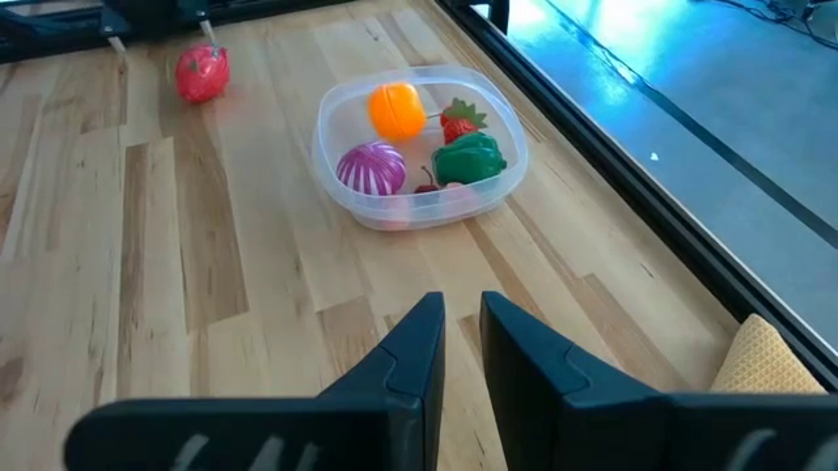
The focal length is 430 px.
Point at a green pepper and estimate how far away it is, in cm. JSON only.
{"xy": [469, 162], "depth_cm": 34.4}
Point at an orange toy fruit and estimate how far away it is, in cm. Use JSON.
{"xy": [394, 105], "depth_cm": 37.2}
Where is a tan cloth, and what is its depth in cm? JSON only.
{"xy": [764, 368], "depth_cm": 25.3}
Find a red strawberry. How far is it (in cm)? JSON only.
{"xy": [461, 126], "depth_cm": 37.5}
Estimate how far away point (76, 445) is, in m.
0.037
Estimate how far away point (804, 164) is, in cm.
172.6
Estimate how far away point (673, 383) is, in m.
0.273
